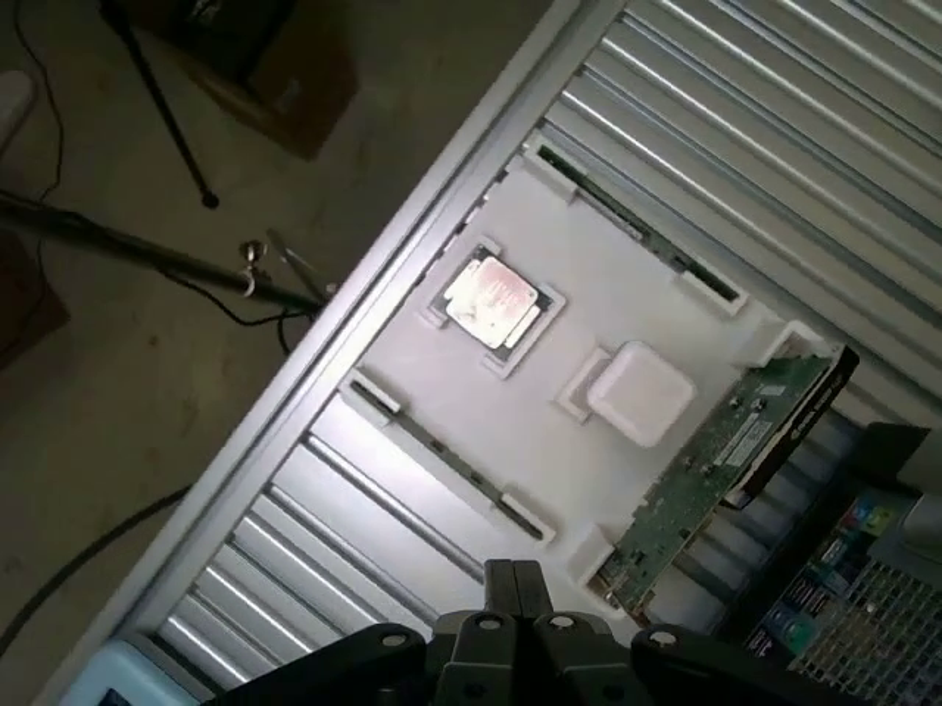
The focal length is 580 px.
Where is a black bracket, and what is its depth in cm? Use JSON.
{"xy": [797, 425], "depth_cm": 25.6}
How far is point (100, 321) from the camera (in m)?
1.284
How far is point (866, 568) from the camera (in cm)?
27.3
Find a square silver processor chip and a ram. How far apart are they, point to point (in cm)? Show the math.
Square silver processor chip: at (492, 300), depth ≈ 32.8 cm
Ram: at (632, 219), depth ≈ 31.4 cm
Difference in the image plane ≈ 8.7 cm
Depth difference = 32.8 − 31.4 = 1.4 cm
Distance = √(difference in the image plane² + depth difference²) = √(8.7² + 1.4²) = 8.8 cm
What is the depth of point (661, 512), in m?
0.290
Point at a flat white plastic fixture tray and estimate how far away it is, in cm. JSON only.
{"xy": [590, 315], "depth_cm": 33.6}
